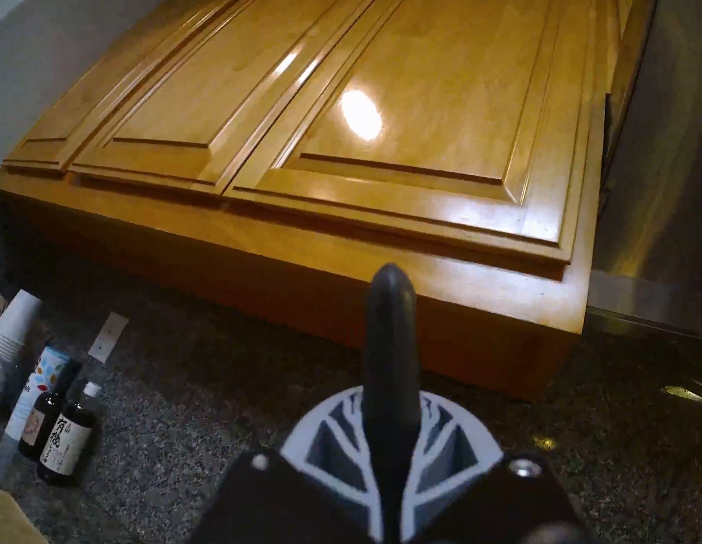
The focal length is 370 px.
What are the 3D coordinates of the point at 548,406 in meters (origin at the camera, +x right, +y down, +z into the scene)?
(0.294, 0.201, 0.508)

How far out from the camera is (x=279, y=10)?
30.26 inches

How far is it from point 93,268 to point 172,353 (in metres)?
0.420

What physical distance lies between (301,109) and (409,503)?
0.547m

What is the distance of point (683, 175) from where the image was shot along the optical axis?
335 millimetres

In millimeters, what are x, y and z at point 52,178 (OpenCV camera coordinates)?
(-604, -190, 700)

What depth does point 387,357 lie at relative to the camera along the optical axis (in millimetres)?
102

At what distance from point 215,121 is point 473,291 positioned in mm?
475

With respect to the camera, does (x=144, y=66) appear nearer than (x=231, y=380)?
No

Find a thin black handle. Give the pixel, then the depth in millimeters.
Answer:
(392,347), 103 millimeters

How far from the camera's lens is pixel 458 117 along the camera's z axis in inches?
17.25

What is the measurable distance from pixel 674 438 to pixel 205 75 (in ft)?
3.251

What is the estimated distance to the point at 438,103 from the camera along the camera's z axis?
1.510ft

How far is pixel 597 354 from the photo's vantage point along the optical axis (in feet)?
1.716

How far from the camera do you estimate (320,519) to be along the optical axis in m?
0.062

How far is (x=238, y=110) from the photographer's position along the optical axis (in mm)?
575

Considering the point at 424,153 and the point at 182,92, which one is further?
the point at 182,92

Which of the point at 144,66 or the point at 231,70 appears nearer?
the point at 231,70
